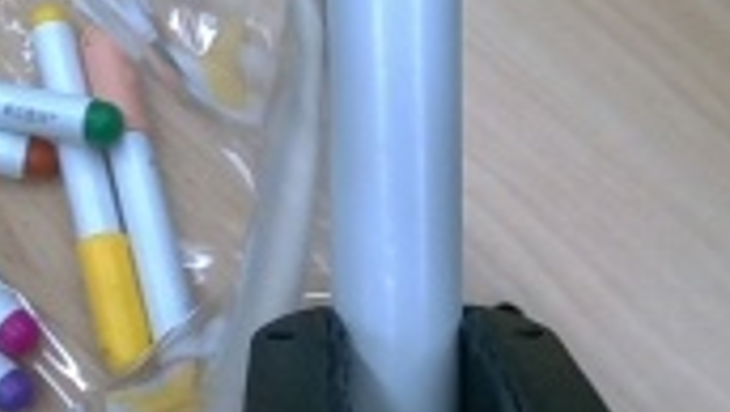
Query: Judging from the image, how far is the blue marker at (x=392, y=235) from the surface at (x=180, y=337)? Reply in plain English.
Result: My estimate is 192 mm.
Query: How far from the camera would you say the blue marker at (x=392, y=235) is? Reply in plain English.
Result: It's roughly 103 mm from the lens.
Query: How far off is the surface at (x=609, y=82) from whoever took this picture? Reply in plain English.
Result: Roughly 351 mm.
Query: Which is nearer to us in this shot, the surface at (x=180, y=337) or the surface at (x=439, y=375)? Reply in plain English.
Result: Closer: the surface at (x=439, y=375)
Query: Looking at this photo, would you say the surface at (x=409, y=48) is nearer to the camera than the surface at (x=600, y=104)? Reply YES or NO.
Result: YES
Query: Would you say the surface at (x=256, y=78) lies more than 200 mm from where the camera is? Reply YES or NO.
Result: YES
Query: How far back from the lens is the surface at (x=604, y=91)? Reply in plain English.
Result: That's 350 mm.
